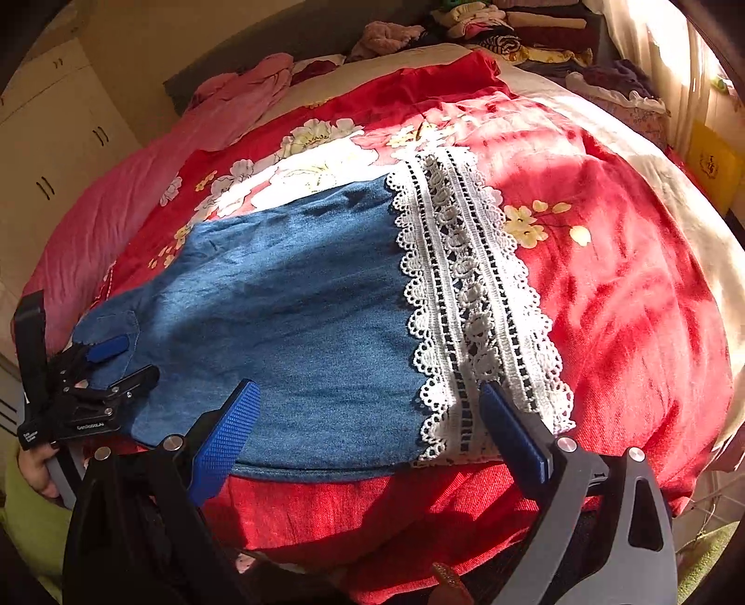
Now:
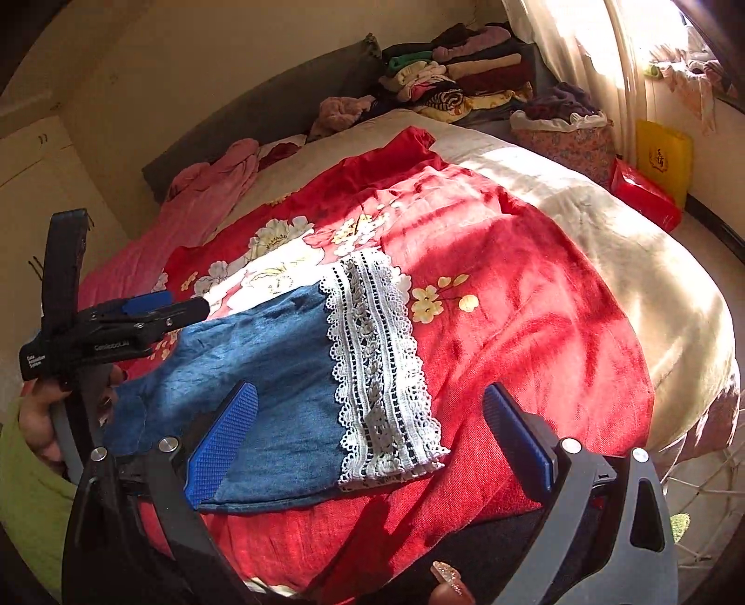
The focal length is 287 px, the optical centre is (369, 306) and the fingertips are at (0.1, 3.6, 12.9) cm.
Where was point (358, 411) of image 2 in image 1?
[447, 353]
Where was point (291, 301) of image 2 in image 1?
[343, 196]
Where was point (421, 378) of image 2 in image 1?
[546, 320]
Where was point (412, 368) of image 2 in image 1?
[528, 303]
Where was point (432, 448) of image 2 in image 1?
[562, 421]
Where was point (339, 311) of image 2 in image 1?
[412, 214]
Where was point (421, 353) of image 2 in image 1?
[531, 285]
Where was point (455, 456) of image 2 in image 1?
[579, 431]
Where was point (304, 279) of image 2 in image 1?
[356, 177]
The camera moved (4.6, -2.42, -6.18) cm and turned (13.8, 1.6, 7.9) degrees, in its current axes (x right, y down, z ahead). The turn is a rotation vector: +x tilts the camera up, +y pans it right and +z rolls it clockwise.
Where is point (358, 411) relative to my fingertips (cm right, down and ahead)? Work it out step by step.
In image 1: (447, 353)
Lens distortion: small
With the camera's turn undone = (447, 353) rotated by (-13.8, -1.6, -7.9) degrees = (454, 416)
Disparity in x = 454 − 358 = 96 px
Pixels from centre = 454 − 369 = 85 px
Depth = (focal length × move right − pixels from centre × move ahead) ÷ disparity = (287 × 4.6 − 85 × (-6.18)) ÷ 96 = (1320.2 − (-525.3)) ÷ 96 = 1845.5 ÷ 96 = 19.2 cm
Right of the camera ≈ -0.8 cm
Down from the camera ≈ 7.4 cm
From the fingertips = (right, down, depth) − fingertips = (-0.8, 7.4, 19.2) − (0.1, 3.6, 12.9) = (-0.9, 3.8, 6.3) cm
Between the fingers? no
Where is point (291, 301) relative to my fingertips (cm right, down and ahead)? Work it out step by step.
In image 1: (343, 196)
Lens distortion: small
With the camera's turn undone = (343, 196) rotated by (-13.8, -1.6, -7.9) degrees = (327, 274)
Disparity in x = 327 − 291 = 36 px
Pixels from centre = 327 − 369 = -42 px
Depth = (focal length × move right − pixels from centre × move ahead) ÷ disparity = (287 × 4.6 − (-42) × (-6.18)) ÷ 36 = (1320.2 − 259.56) ÷ 36 = 1060.64 ÷ 36 = 29.5 cm
Right of the camera ≈ -8.3 cm
Down from the camera ≈ -0.5 cm
From the fingertips = (right, down, depth) − fingertips = (-8.3, -0.5, 29.5) − (0.1, 3.6, 12.9) = (-8.4, -4.1, 16.6) cm
Between the fingers? no
